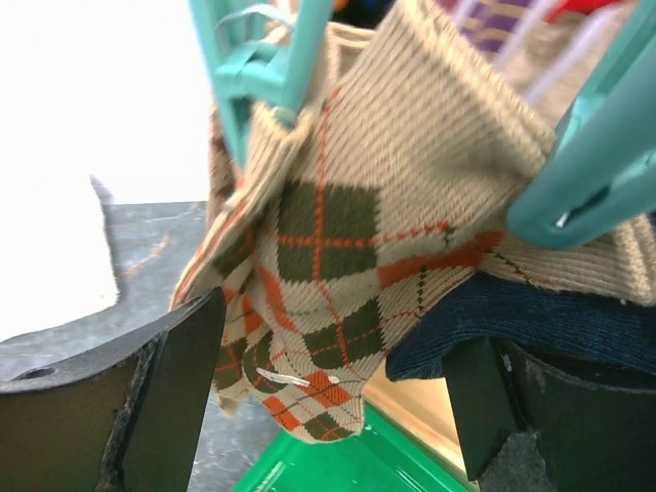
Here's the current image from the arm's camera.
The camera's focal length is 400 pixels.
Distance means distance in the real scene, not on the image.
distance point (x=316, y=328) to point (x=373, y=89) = 7.0 centimetres
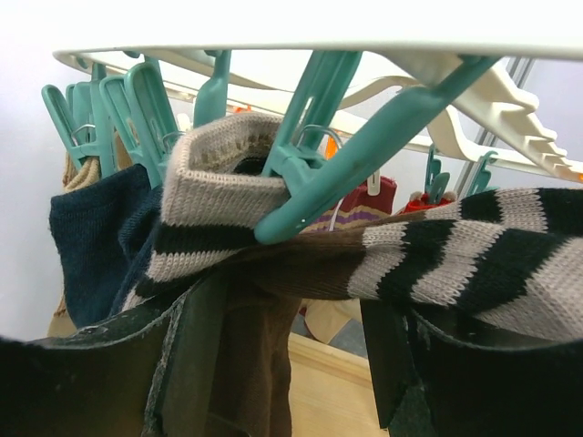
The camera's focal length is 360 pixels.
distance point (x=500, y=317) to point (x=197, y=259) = 7.5 centimetres
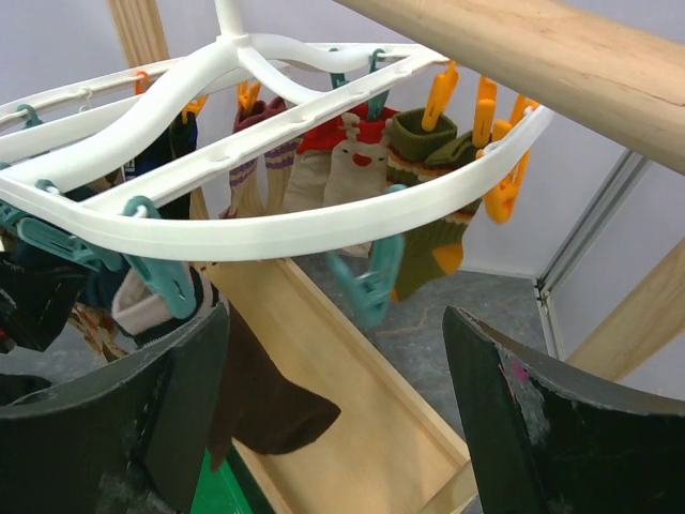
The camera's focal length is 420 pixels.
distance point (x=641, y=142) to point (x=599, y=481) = 9.6 centimetres
